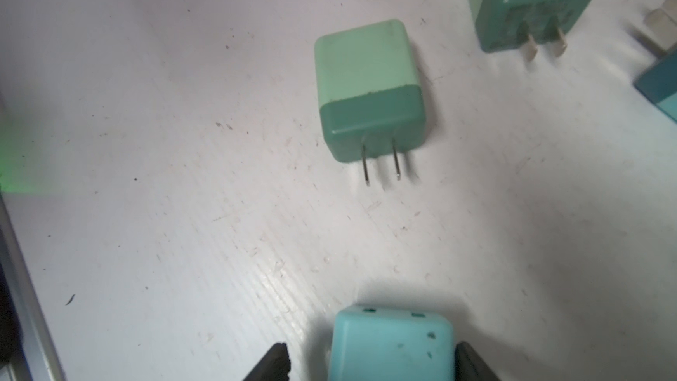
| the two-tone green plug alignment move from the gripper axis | 1 millimetre right, 78 millimetres up |
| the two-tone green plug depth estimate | 99 millimetres |
